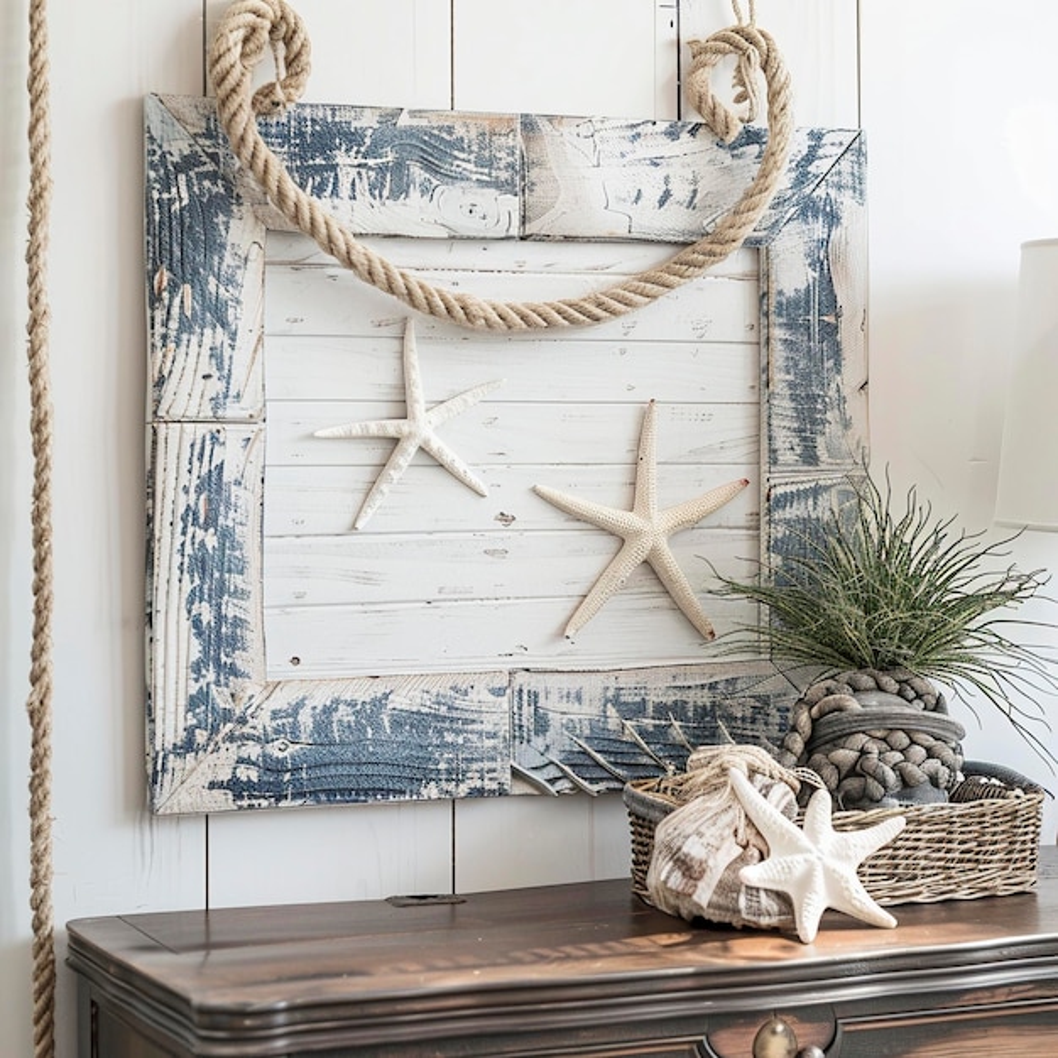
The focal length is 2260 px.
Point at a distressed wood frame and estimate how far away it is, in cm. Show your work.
Pixel: (227, 436)
Edges: (151, 720), (856, 132)
Apparent size = sqrt((856 - 151)**2 + (720 - 132)**2) = 918 px
Physical size ~ 76.5 cm
Distance = focal length * physical size / apparent size = 2260 * 76.5 / 918 = 188.3 cm
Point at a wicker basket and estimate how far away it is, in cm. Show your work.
Pixel: (921, 849)
Edges: (634, 828), (1036, 842)
Apparent size = sqrt((1036 - 634)**2 + (842 - 828)**2) = 402 px
Physical size ~ 31.9 cm
Distance = focal length * physical size / apparent size = 2260 * 31.9 / 402 = 179.3 cm
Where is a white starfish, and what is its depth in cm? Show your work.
Pixel: (643, 534)
Edges: (575, 634), (653, 401)
Apparent size = sqrt((653 - 575)**2 + (634 - 401)**2) = 246 px
Physical size ~ 21.0 cm
Distance = focal length * physical size / apparent size = 2260 * 21.0 / 246 = 192.9 cm
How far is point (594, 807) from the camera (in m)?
1.94
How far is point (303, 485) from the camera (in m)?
1.88
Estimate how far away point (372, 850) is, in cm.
189.9
